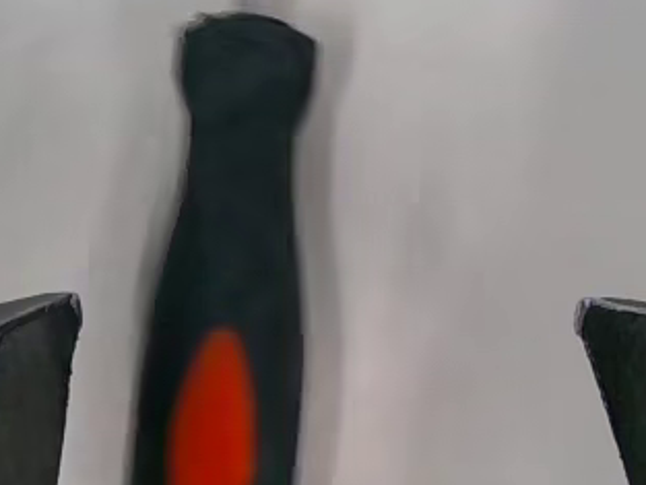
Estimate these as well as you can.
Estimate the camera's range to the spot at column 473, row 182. 6.3 in
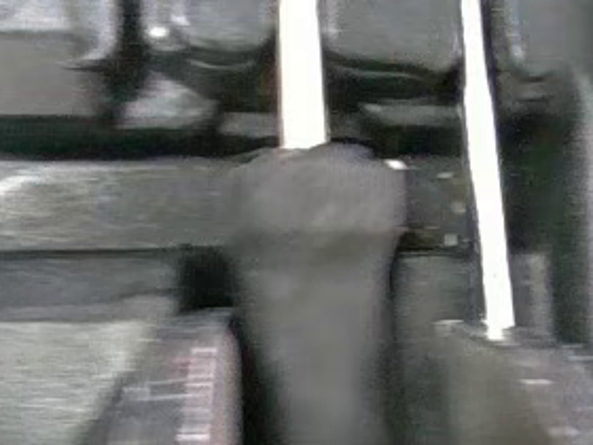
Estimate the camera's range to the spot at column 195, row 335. 3.4 in
